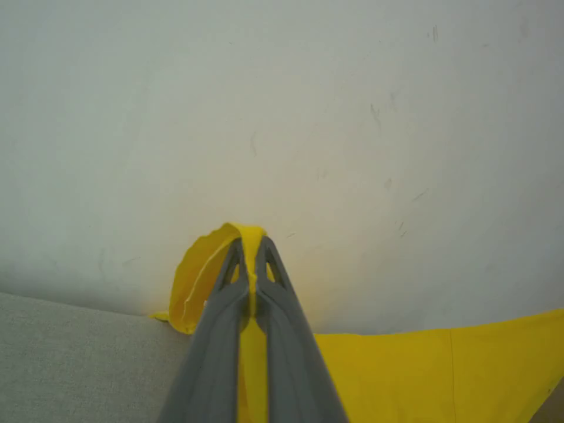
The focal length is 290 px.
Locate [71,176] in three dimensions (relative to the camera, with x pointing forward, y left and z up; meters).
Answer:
(0.306, 0.237, 0.039)

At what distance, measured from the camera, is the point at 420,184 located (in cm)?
39.6

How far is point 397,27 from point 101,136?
322 millimetres

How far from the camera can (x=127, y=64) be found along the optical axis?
0.253 meters

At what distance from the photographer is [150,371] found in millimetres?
299

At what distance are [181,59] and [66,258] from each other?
1.003 ft

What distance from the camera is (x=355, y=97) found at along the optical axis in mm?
314

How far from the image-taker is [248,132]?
1.022ft

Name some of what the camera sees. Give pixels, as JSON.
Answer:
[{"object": "garment", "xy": [416, 371]}]

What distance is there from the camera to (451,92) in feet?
1.118

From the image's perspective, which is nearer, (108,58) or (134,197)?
(108,58)

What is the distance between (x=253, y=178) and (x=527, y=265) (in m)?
0.550

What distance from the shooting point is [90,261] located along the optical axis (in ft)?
1.240

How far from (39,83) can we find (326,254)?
1.304ft

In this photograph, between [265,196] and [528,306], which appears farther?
[528,306]

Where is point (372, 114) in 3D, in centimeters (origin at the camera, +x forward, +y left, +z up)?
(32.9, -10.1, 10.8)

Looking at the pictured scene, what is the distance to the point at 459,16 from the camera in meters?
0.300

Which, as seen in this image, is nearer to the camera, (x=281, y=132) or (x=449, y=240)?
(x=281, y=132)
